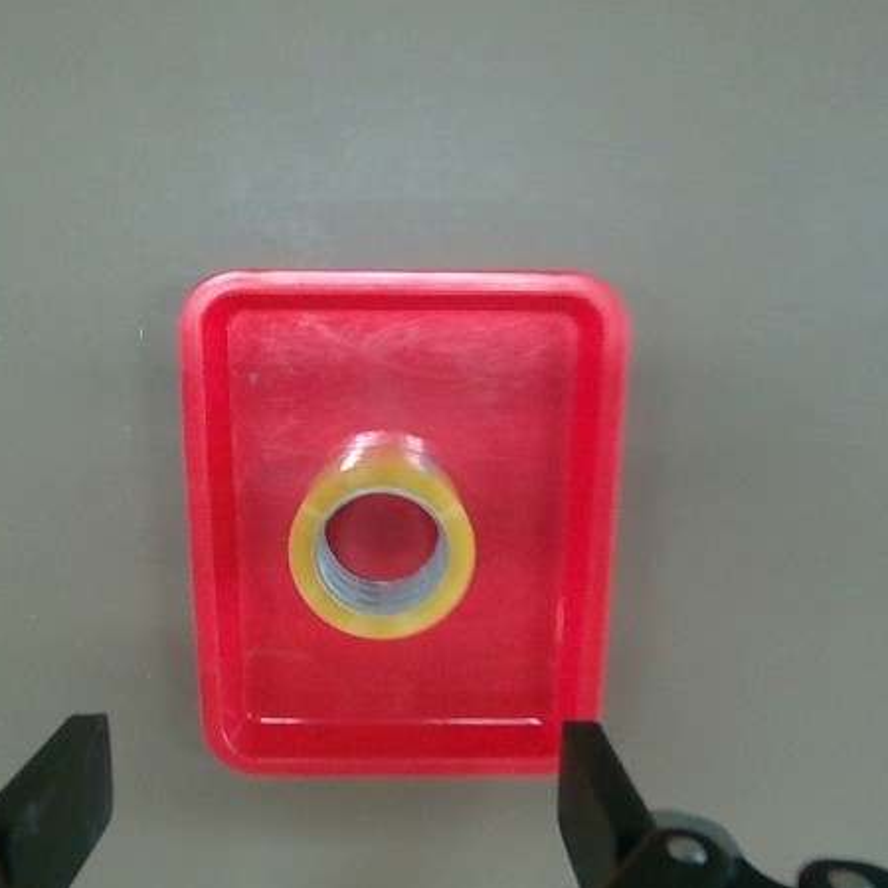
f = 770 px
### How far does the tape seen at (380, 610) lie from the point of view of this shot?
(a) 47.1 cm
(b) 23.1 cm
a

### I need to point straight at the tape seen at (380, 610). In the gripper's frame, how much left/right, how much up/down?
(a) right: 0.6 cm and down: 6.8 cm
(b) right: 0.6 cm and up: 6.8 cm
a

